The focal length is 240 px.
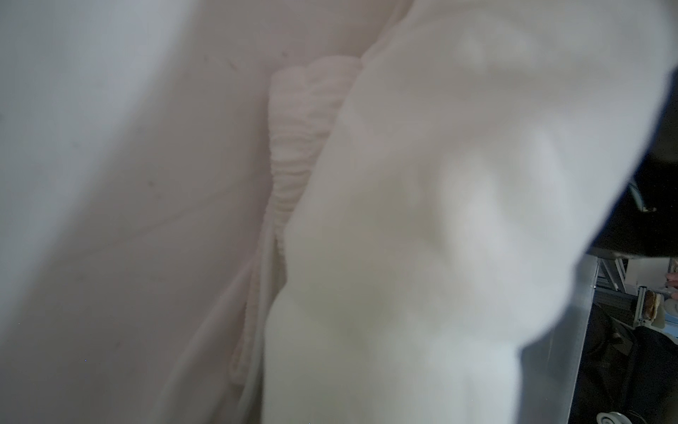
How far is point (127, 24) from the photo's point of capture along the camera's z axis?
0.05 meters

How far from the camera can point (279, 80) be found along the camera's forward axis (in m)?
0.07

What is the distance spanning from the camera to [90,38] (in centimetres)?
4.9

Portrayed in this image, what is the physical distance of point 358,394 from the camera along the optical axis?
0.07 m

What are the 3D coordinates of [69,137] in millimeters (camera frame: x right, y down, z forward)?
(-56, -14, 50)

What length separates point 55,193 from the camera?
49 mm

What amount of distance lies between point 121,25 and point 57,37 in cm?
1.1

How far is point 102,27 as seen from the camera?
0.05 metres

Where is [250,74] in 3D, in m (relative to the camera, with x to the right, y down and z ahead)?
(-0.024, -0.037, 0.069)

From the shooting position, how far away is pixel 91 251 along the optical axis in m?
0.06

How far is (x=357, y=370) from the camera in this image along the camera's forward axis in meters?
0.07

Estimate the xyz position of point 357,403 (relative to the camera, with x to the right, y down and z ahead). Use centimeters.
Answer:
(0.6, 4.7, 6.1)

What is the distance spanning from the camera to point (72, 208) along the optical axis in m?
0.05
